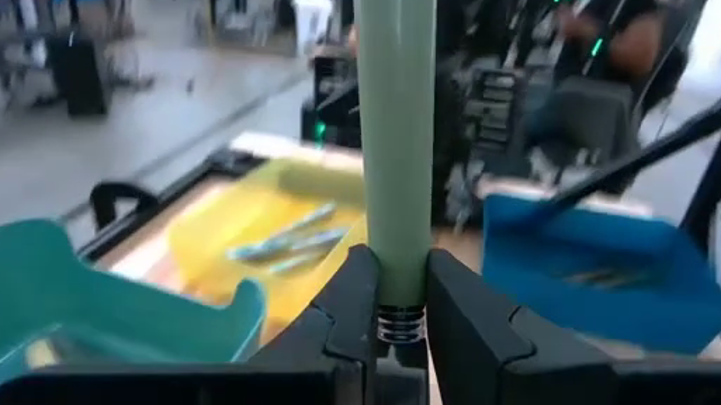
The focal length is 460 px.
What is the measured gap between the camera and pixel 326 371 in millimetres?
35

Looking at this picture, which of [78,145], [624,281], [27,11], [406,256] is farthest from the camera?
[27,11]

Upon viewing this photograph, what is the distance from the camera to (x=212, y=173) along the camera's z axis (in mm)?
756

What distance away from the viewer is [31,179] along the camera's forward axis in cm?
236.4

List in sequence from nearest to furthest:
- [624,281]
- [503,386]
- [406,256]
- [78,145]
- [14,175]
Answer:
[503,386] → [406,256] → [624,281] → [14,175] → [78,145]

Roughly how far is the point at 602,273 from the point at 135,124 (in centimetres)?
318.5

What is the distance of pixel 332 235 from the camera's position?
620 mm

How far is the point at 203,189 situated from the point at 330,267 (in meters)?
0.313

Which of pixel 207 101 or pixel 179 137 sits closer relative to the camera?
pixel 179 137

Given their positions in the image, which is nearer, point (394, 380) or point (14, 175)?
point (394, 380)

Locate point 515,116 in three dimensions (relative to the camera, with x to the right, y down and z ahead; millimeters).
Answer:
(109, -61, 317)

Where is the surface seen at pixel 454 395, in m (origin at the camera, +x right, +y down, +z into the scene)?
(0.017, 0.034, 0.081)

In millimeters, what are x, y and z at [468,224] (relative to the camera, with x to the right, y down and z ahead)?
(161, 32, 679)

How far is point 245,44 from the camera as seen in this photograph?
17.052 feet

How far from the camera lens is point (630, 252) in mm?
619

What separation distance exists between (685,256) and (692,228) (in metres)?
0.060

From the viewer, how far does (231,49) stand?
501.7cm

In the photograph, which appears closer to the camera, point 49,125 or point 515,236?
point 515,236

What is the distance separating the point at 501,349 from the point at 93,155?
10.025 feet

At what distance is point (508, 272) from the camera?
1.594 feet

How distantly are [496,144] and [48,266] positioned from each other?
1.347 ft

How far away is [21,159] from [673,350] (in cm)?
309.7

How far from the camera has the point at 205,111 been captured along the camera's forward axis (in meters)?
3.411
